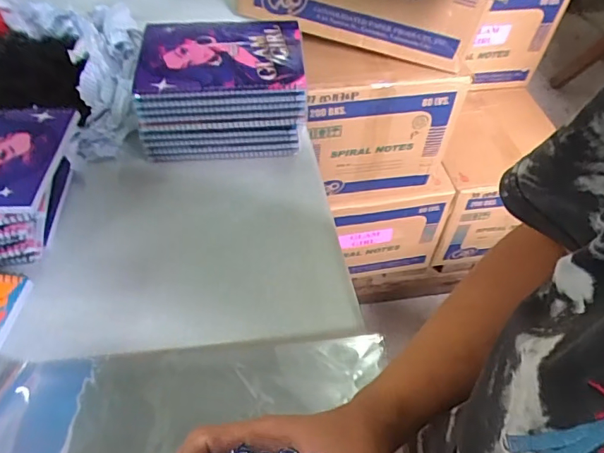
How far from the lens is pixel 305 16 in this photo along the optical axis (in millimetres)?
825

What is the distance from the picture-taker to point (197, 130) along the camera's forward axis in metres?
0.57

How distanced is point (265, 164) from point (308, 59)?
1.129ft

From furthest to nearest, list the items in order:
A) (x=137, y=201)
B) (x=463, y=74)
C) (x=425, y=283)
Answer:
(x=425, y=283), (x=463, y=74), (x=137, y=201)

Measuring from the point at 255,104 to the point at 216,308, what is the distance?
23.9cm

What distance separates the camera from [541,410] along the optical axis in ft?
0.62

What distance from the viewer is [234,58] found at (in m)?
0.57

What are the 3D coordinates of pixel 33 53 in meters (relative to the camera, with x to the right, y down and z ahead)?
(-0.355, -0.228, 0.622)

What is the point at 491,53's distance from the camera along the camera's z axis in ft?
3.94

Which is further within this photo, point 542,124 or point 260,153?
point 542,124

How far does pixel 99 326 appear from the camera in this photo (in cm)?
47.0

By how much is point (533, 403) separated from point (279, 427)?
0.13 meters

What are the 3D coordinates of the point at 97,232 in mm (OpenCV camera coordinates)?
(-238, 7, 547)

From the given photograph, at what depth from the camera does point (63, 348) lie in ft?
1.48

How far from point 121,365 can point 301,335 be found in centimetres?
17.1

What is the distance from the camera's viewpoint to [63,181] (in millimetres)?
569

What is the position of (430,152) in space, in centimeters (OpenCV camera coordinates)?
(25.8, -14.9, 95.0)

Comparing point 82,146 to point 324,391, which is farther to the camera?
point 82,146

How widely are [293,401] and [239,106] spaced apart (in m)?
0.33

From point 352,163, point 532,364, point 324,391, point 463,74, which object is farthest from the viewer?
point 352,163

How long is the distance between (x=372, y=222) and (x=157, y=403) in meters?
0.75

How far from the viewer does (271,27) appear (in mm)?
602
